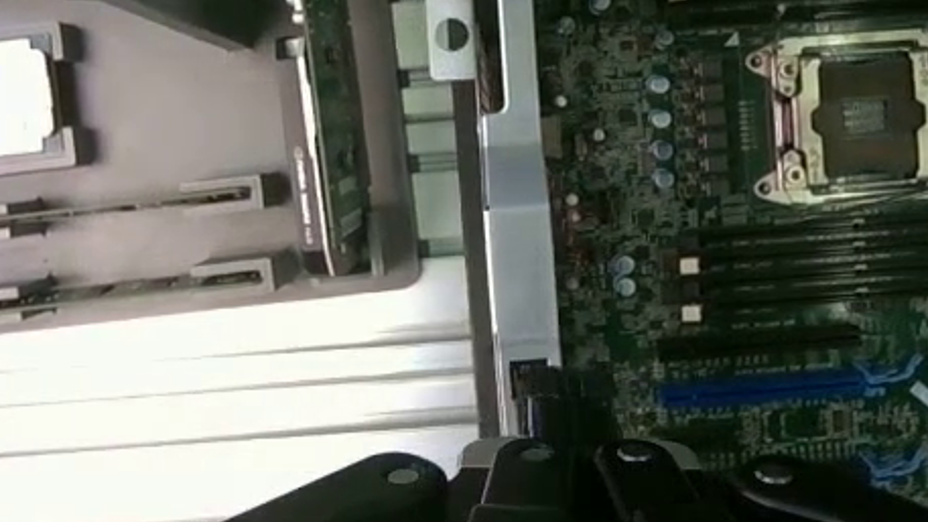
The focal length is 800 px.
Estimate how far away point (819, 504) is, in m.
0.095
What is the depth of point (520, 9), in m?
0.219
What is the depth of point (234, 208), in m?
0.343
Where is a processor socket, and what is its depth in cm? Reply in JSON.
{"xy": [866, 100], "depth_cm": 35.3}
